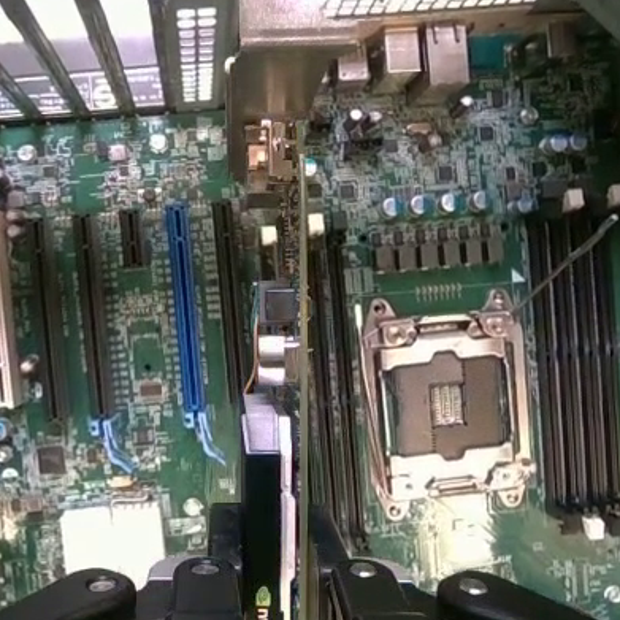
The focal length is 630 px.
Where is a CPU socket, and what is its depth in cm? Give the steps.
Pixel: (440, 397)
Opposite edges: (439, 316), (453, 493)
Span in pixels = √((453 - 439)² + (493 - 316)²) = 178 px
Actual span ≈ 8.2 cm
Distance = focal length · actual span / span in pixels = 630 · 8.2 / 178 = 29.0 cm
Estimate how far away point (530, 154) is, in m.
0.285
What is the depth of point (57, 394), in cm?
27.3
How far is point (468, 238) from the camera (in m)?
0.284
